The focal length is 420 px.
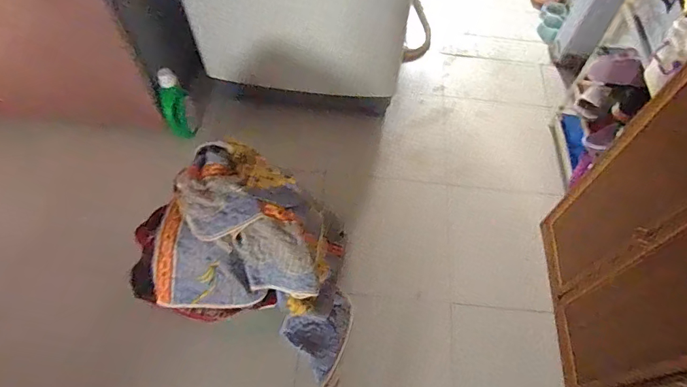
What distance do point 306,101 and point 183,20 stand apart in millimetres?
608

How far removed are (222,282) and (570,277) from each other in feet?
3.705

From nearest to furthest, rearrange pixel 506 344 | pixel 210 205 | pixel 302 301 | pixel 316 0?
pixel 210 205 < pixel 302 301 < pixel 506 344 < pixel 316 0

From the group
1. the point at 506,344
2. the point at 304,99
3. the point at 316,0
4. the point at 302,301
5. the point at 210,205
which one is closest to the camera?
the point at 210,205

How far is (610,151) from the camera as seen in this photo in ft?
4.115

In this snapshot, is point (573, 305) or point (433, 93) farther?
point (433, 93)

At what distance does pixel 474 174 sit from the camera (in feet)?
5.886

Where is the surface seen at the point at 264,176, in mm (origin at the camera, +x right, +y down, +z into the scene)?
(-221, -49, 1205)

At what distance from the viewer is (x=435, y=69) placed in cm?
217.9

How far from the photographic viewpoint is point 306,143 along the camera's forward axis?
2062 mm

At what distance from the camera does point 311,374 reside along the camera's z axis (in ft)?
4.482

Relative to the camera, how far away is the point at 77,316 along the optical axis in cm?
188.4

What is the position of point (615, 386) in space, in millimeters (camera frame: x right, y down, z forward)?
(746, 528, 1119)

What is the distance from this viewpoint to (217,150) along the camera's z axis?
1.243m

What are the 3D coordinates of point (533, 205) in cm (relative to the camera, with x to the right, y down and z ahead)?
(77.3, 4.9, 168.6)

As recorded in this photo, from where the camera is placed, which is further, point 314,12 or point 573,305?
point 314,12

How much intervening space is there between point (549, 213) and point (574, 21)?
1.088 m

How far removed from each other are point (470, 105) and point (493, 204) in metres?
0.578

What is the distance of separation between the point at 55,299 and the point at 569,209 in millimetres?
2140

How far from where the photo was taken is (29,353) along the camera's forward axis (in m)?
1.717

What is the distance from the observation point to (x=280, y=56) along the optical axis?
194.3 cm

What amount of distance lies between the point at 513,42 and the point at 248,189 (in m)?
2.052
